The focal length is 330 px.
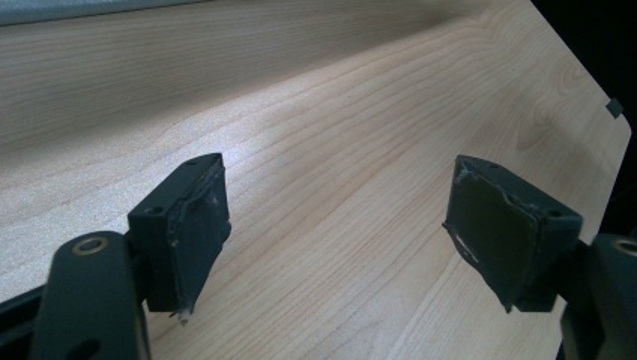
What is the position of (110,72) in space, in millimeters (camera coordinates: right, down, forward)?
(-92, -48, 143)

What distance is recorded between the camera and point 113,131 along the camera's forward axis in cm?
13.4

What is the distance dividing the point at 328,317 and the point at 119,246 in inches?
3.93

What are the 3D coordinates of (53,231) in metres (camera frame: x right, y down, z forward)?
(-0.092, 0.018, 0.111)

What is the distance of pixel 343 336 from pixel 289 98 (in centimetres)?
12.5

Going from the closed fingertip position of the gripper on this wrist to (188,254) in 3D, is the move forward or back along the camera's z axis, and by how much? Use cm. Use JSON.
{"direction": "back", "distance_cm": 2.9}

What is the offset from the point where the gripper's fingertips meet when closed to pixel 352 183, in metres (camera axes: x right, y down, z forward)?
(0.014, 0.007, 0.072)

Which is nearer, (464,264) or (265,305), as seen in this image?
(265,305)

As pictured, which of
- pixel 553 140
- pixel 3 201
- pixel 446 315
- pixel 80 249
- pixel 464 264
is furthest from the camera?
pixel 553 140

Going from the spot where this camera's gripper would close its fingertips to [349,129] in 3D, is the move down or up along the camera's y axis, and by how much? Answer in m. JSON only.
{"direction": "up", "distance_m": 0.026}

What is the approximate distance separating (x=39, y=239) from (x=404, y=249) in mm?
158

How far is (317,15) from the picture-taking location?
0.224 m

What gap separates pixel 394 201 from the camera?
18.8 centimetres

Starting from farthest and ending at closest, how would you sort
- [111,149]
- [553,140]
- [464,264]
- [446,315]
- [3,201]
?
1. [553,140]
2. [464,264]
3. [446,315]
4. [111,149]
5. [3,201]

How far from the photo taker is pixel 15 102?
0.122 m

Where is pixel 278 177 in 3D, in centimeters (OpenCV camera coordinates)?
(-2.0, -0.1, 16.0)

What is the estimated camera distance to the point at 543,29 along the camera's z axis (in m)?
0.433

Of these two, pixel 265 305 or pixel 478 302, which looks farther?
pixel 478 302

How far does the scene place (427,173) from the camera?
8.32 inches

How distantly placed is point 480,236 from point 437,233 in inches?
4.20

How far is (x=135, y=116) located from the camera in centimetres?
14.0

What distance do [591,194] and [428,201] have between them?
8.57 inches

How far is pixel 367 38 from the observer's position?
0.240 metres

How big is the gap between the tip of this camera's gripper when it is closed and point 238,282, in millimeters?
65

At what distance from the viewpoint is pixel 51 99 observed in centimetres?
12.8

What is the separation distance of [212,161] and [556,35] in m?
0.541

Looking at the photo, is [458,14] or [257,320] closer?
[257,320]
